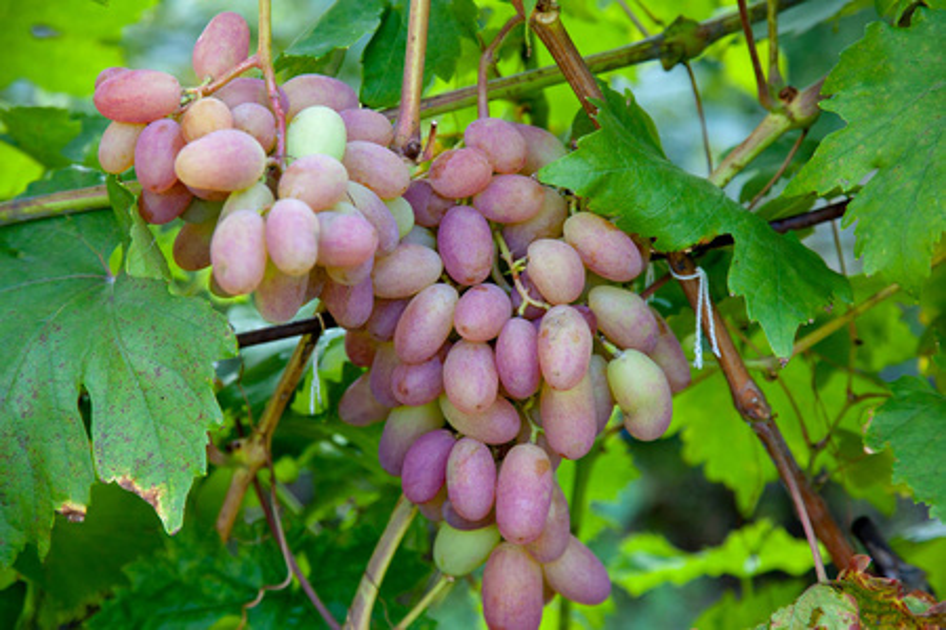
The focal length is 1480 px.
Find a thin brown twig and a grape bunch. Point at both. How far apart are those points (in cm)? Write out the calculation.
Thin brown twig: at (701, 116), depth ~ 54.8 cm
Grape bunch: at (505, 366), depth ~ 39.6 cm
Gap across the image ~ 11.6 cm
Depth gap = 54.8 - 39.6 = 15.2 cm
Straight-line distance = sqrt(gap across the image**2 + depth gap**2) = sqrt(11.6**2 + 15.2**2) = 19.1 cm
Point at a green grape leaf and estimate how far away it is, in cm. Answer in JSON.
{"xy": [694, 219], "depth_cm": 42.8}
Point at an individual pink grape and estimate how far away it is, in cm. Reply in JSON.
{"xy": [524, 492], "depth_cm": 39.6}
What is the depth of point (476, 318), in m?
0.40
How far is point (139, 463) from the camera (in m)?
0.40
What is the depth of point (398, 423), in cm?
42.9
